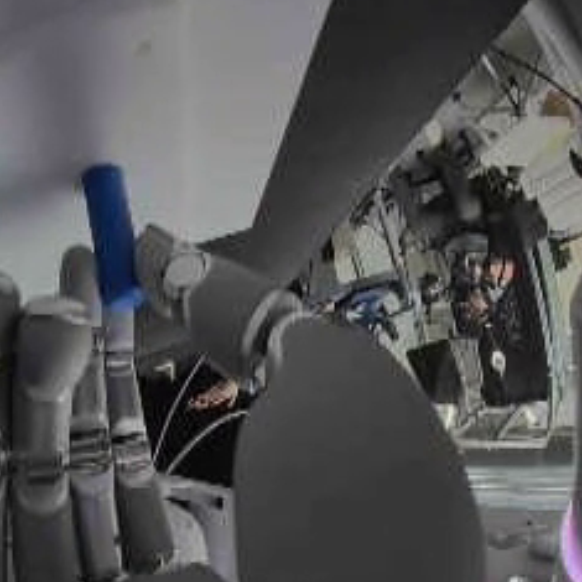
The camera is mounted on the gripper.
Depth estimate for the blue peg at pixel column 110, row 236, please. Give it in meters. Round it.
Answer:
It's about 0.10 meters away.
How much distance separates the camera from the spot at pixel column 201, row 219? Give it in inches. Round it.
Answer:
Somewhere near 8 inches.
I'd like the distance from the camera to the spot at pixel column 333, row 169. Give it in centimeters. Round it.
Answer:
It's about 21 centimeters away.
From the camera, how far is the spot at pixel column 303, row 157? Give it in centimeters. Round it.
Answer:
Approximately 19 centimeters.
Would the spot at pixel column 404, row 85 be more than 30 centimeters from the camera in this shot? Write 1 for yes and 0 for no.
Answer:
0
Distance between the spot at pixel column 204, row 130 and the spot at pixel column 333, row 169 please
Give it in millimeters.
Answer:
Around 102 millimeters.
